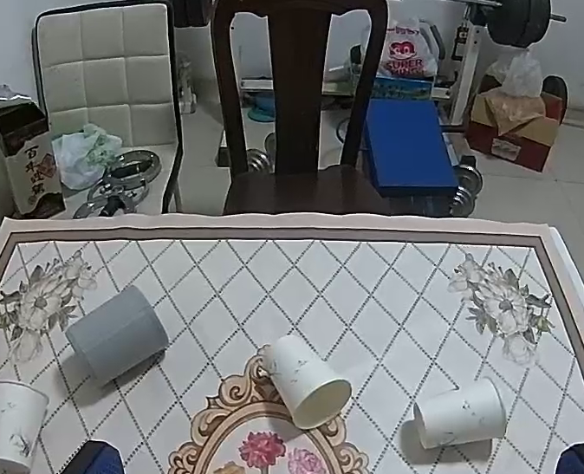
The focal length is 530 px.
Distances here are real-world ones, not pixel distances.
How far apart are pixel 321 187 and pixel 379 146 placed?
19.33 inches

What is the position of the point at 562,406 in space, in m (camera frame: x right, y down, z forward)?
(0.333, 0.204, 0.574)

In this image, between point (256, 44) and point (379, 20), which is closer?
point (379, 20)

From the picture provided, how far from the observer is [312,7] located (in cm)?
119.5

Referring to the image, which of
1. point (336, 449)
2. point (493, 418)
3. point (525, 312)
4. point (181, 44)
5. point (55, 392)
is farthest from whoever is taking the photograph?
point (181, 44)

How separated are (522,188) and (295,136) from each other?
3.895 ft

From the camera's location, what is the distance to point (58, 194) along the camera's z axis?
1.248m

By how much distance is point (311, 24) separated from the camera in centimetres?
121.7

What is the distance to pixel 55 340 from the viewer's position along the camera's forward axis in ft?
2.097

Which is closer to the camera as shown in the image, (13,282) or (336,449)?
(336,449)

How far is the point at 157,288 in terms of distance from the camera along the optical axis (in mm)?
705

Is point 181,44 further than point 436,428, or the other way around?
point 181,44

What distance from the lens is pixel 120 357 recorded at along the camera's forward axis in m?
0.567

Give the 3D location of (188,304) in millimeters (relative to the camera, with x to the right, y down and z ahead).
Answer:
(-136, 86, 686)

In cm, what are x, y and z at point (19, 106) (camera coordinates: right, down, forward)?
(-65.3, -32.5, 113.8)

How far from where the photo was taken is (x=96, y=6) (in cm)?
129.6

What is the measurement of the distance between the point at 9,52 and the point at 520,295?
1.291m

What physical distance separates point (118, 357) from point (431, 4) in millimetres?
2190

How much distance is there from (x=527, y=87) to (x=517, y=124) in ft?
0.561

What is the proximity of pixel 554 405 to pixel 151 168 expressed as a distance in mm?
1142

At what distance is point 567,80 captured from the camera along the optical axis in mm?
2455

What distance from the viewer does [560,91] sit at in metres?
2.236

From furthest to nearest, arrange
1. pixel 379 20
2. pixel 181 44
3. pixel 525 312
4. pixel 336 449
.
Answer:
pixel 181 44 → pixel 379 20 → pixel 525 312 → pixel 336 449
